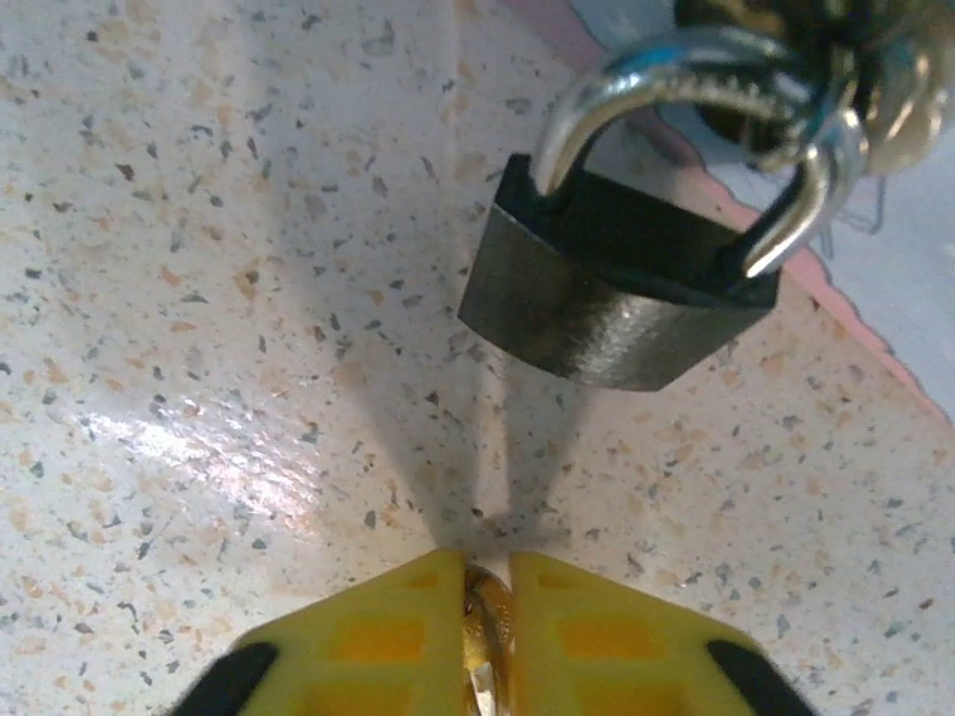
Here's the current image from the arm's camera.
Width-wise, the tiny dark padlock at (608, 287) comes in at 1.1 inches.
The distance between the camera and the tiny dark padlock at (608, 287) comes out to 2.3 inches.
